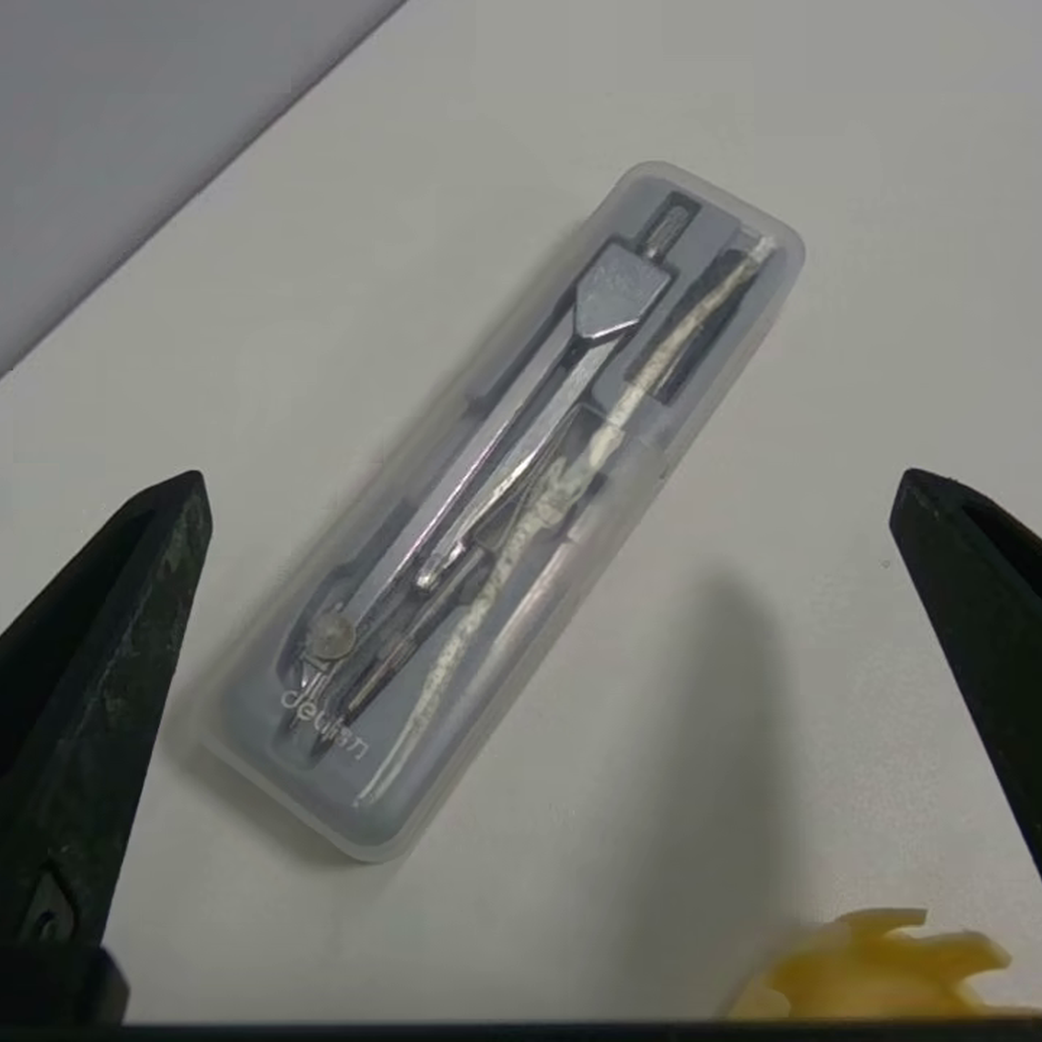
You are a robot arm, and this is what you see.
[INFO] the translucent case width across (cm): 4.2
